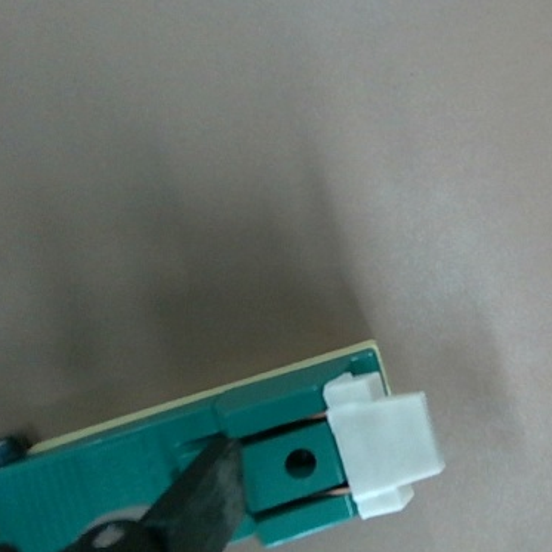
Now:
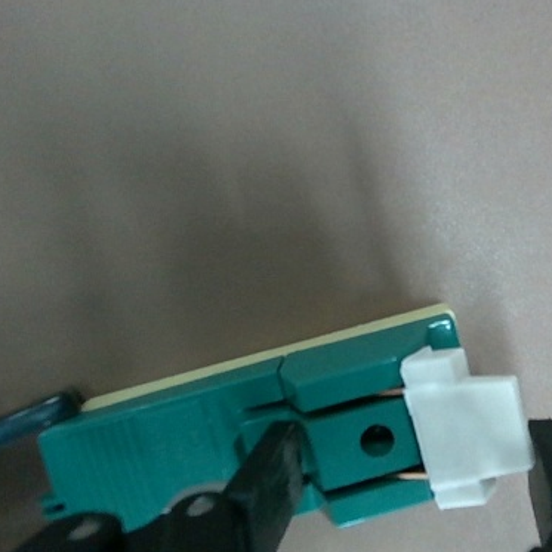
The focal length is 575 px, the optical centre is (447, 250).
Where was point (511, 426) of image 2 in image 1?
[420, 435]
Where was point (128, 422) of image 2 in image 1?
[71, 460]
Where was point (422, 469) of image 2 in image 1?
[345, 485]
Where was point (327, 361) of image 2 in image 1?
[257, 394]
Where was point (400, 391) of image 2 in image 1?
[323, 414]
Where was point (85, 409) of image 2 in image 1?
[31, 452]
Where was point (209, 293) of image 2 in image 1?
[152, 338]
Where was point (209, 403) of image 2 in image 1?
[148, 438]
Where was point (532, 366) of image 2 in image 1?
[456, 394]
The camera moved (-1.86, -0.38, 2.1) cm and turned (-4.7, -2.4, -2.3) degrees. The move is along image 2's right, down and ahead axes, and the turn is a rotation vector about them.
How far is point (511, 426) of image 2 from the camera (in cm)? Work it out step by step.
In image 1: (420, 435)
Lens distortion: small
Without the rotation = (420, 435) rotated by (4.7, 2.4, 2.3) degrees = (438, 383)
Parallax in x = 438 - 511 = -73 px
Pixels from centre = 438 - 447 = -9 px
Depth = (focal length * move right - pixels from centre * move ahead) / parallax = (575 * (-1.86) - (-9) * 2.1) / (-73) = (-1069.5 - (-18.9)) / (-73) = -1050.6 / (-73) = 14.4 cm
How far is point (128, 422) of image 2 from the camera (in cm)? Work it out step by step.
In image 1: (71, 460)
Lens distortion: too large to triangulate
Depth by eye ≈ 15.7 cm
